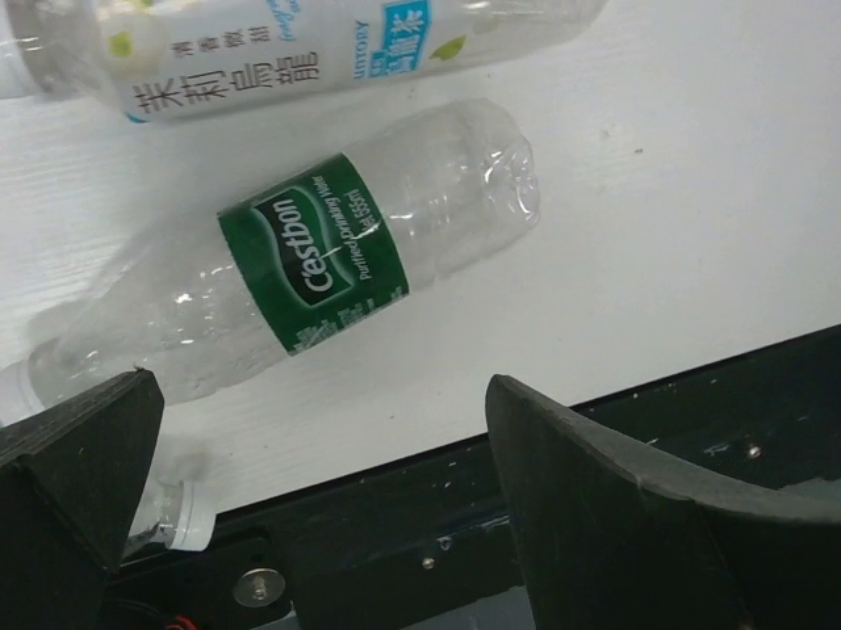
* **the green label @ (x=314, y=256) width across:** 54 mm.
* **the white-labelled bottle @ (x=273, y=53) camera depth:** 176 mm.
